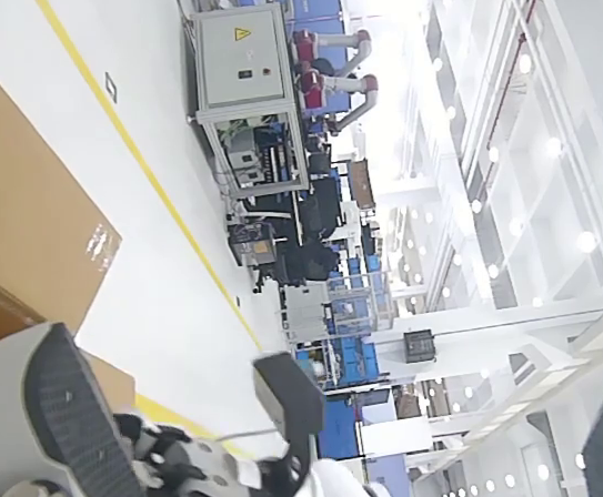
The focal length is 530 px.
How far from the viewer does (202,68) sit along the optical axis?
4.068 m

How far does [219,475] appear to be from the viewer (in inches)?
15.17

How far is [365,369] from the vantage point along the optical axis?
5.376 meters

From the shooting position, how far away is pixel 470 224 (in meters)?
6.055

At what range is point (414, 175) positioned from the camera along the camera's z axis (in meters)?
6.631
